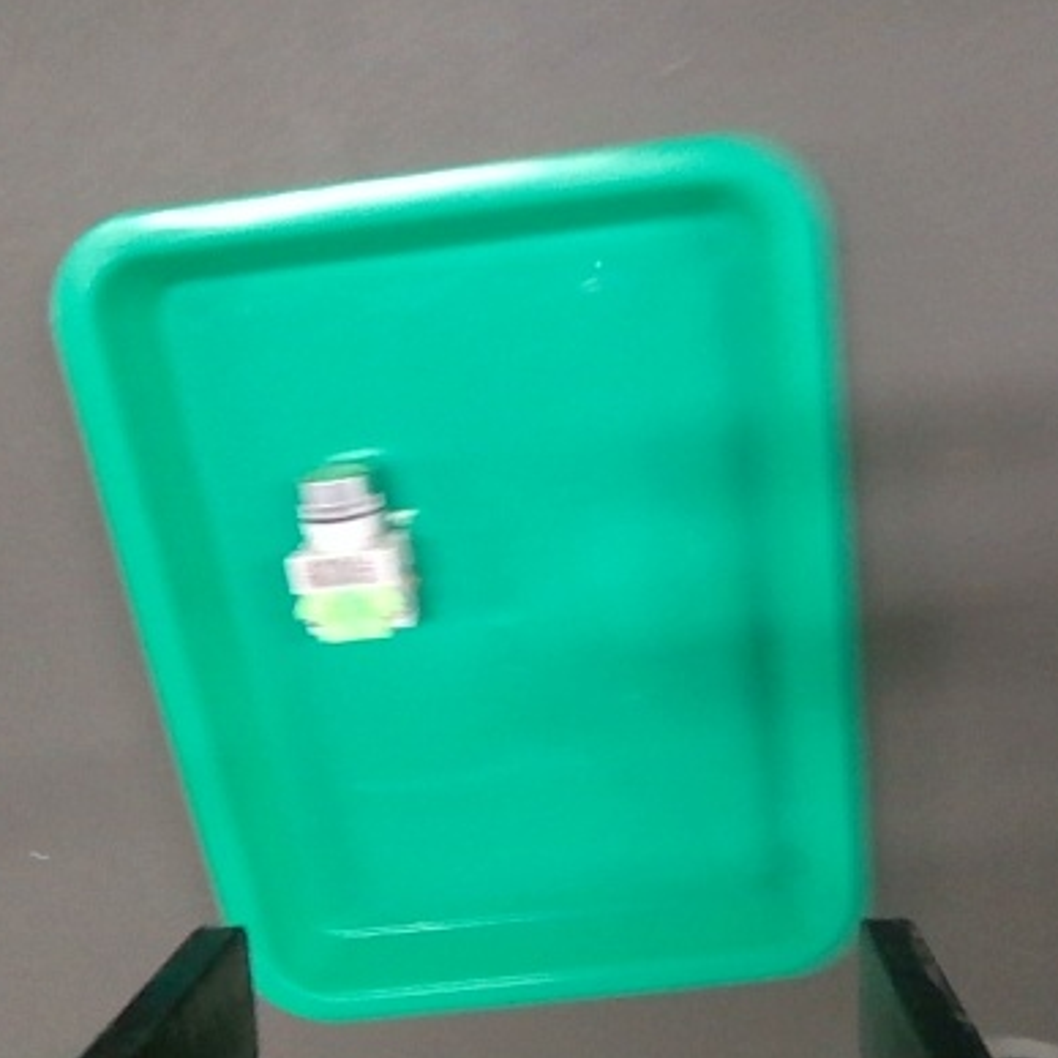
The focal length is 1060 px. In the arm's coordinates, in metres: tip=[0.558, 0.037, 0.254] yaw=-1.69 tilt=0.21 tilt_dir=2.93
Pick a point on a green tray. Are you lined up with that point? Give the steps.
Green tray: pixel (579, 786)
Where the gripper would land: (613, 558)
Offset right in the image ≈ -0.017 m
Offset up in the image ≈ -0.101 m
Image right, in the arm's axes = (cos(yaw), sin(yaw)) = (cos(-1.69), sin(-1.69)) = (-0.119, -0.993)
Image up, in the arm's axes = (-sin(yaw), cos(yaw)) = (0.993, -0.119)
Move = offset right × image right + offset up × image up = -0.017 × (-0.119, -0.993) + (-0.101) × (0.993, -0.119) = (-0.098, 0.029) m
New position = tip + move = (0.558, 0.037) + (-0.098, 0.029) = (0.460, 0.066) m
Length of the move = √((-0.098)² + 0.029²) = 0.102 m
Lined up (within 0.02 m)? 0.102 ≥ 0.02, so no
